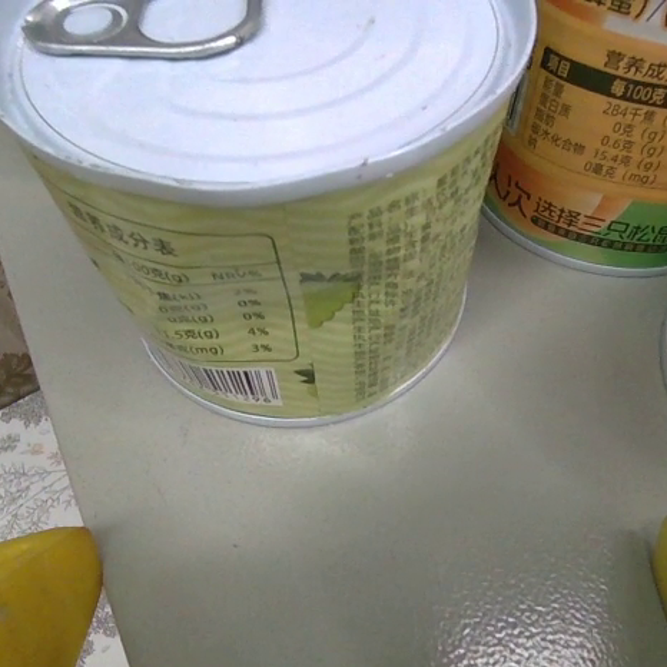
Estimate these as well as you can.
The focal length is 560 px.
True or false: from the camera, it is false that the orange-labelled can at [647, 129] is left of the green-labelled can at [262, 201]? Format: JSON
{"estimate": "true"}
Using a camera frame where z increases straight out from the lens, is the z value of the green-labelled can at [262, 201] larger than that of the orange-labelled can at [647, 129]? Format: JSON
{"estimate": "no"}
If the only one of the green-labelled can at [262, 201] and the orange-labelled can at [647, 129] left unmoved is the one nearest the lens, is the green-labelled can at [262, 201] left unmoved? Format: JSON
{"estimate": "yes"}
If this photo were rotated a quarter turn counterclockwise, would the orange-labelled can at [647, 129] end up above or below the green-labelled can at [262, 201]? Format: JSON
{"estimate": "above"}
